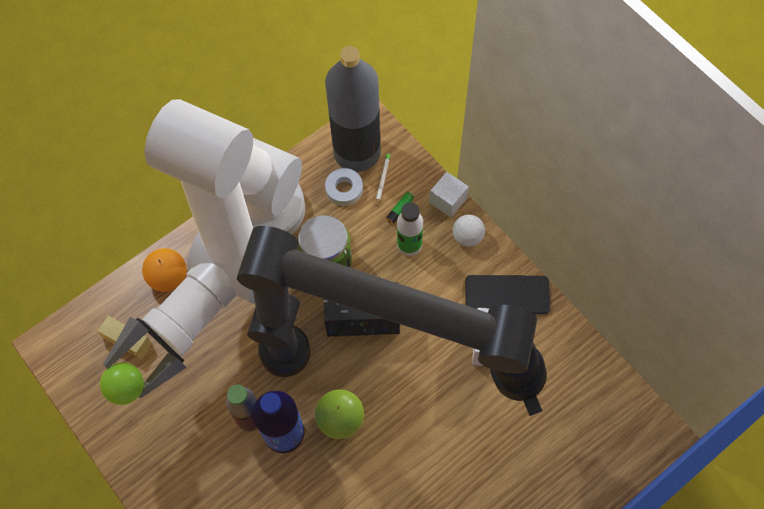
Query: What depth does the camera see the spot at (504, 320) at in cm? Just the number.
Result: 128
Query: Is the battery at (397, 207) nearer the camera than the spot at (282, 434) is?
Result: no
Query: The spot at (374, 146) is it farther from camera than the spot at (110, 368)?
Result: yes
Query: Is the bottle at (410, 230) nearer to the point the photo was taken from than the spot at (538, 218)?
Result: yes
Query: Of the spot at (103, 413) and the spot at (33, 487), which has the smaller depth?
Result: spot at (103, 413)
